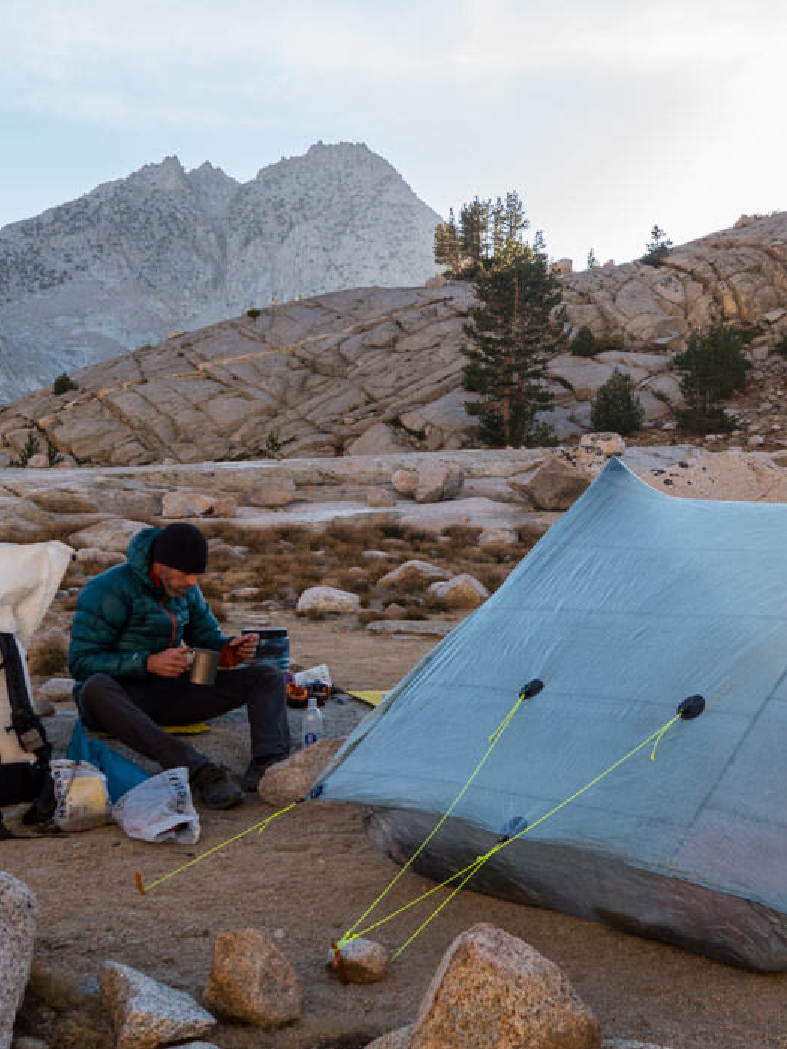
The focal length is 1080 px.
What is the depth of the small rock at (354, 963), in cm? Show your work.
Edge pixels: (329, 961), (389, 961)
Real size: about 25.4 cm
Size in pixels = 389 - 329 = 60 px
Distance from the camera = focal length * real size / size in pixels = 1080 * 25.4 / 60 = 457.2 cm
